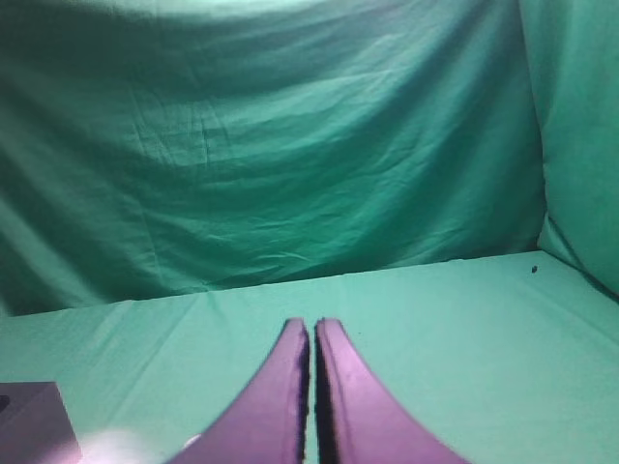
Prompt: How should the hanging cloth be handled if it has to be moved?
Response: Grip an edge and pull gently.

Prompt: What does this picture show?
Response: A robot gripper points out over a mostly empty green surface with green cloth hanging behind it and a dark boxy object at the lower left.

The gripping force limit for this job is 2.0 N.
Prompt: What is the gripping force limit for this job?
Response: The gripping force limit is 2.0 N.

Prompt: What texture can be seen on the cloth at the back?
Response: The cloth has soft wrinkles and creases.

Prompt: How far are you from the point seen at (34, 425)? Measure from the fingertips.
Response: Measured from the fingertips, the point seen at (34, 425) is 371 mm away.

